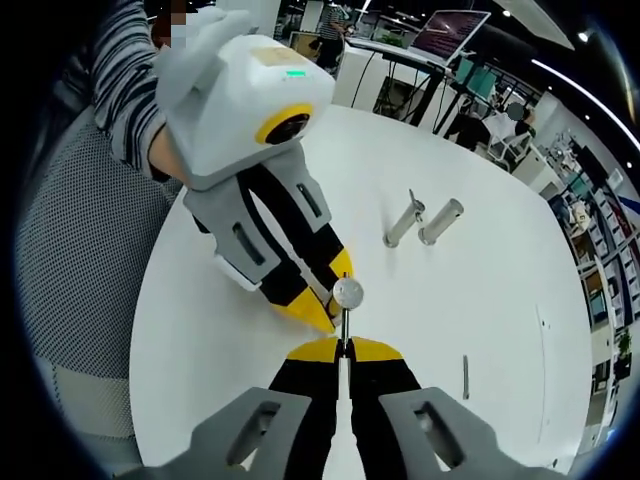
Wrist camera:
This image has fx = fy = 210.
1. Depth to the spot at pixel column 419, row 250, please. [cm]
around 23 centimeters
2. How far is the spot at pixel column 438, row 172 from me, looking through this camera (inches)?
around 13 inches
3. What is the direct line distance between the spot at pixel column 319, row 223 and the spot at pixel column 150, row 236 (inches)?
around 8 inches
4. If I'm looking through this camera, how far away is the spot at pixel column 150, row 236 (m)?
around 0.18 meters
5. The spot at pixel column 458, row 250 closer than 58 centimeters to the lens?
yes
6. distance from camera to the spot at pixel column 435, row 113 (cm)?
around 150 centimeters
